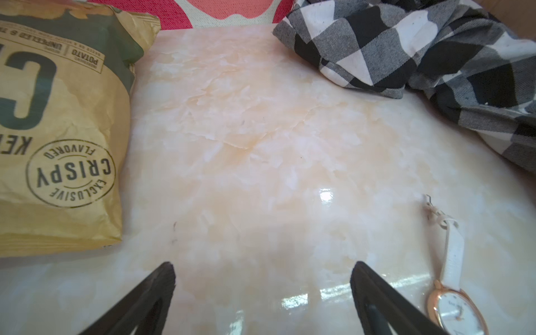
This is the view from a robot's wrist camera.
| wrist-cam end effector alignment to the rose-gold-rimmed dial at (457, 313) | 124 millimeters to the right, 46 millimeters down |
